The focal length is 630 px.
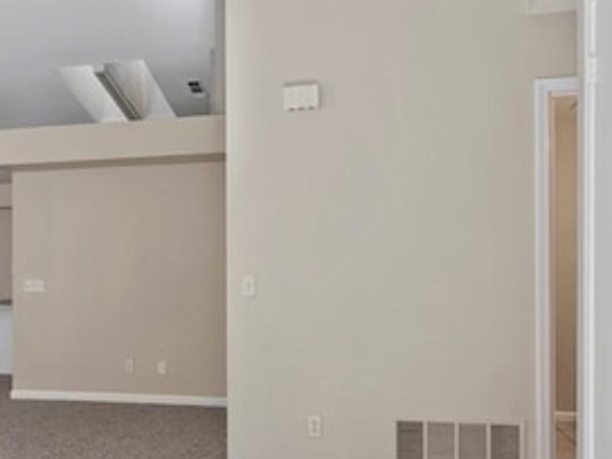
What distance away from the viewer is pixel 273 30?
3561 mm

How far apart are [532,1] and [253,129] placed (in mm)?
1507

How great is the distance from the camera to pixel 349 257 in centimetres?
339

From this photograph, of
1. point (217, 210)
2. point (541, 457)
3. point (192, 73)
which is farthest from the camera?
point (192, 73)

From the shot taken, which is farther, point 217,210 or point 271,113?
point 217,210

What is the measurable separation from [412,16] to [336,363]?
185cm

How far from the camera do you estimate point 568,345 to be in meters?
5.17

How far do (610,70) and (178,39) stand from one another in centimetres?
545

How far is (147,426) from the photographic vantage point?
4735 mm

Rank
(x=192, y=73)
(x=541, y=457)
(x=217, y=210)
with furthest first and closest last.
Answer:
(x=192, y=73), (x=217, y=210), (x=541, y=457)

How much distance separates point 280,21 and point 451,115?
1061mm

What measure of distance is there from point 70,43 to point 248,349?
497 centimetres

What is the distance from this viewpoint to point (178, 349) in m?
5.80

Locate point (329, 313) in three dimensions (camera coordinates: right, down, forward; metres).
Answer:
(0.11, 0.47, 3.38)

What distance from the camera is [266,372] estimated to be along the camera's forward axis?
3403 millimetres

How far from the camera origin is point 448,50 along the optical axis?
342 centimetres

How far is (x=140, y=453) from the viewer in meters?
3.94

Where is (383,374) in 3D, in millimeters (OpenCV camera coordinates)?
(392, 780, 3334)

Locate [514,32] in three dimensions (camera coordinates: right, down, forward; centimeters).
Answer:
(101, -96, 340)

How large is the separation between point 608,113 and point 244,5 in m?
2.12

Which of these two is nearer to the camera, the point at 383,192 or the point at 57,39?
the point at 383,192

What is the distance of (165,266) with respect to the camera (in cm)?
587

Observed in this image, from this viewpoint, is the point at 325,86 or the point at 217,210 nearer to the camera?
the point at 325,86
